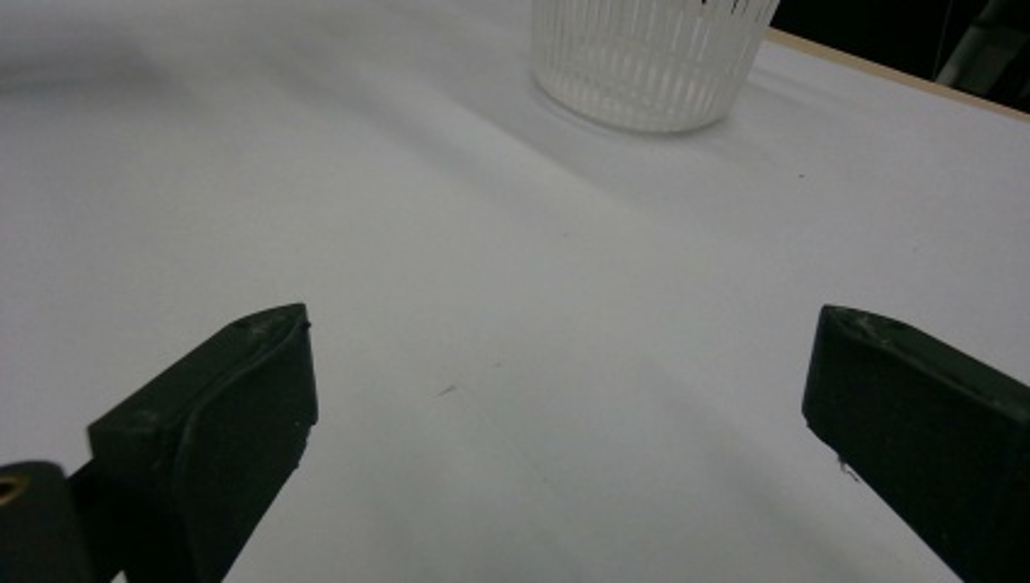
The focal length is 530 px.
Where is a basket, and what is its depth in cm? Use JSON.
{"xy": [652, 57], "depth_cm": 26.4}
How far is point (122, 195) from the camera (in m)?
0.231
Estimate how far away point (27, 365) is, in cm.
16.7
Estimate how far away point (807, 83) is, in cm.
35.2
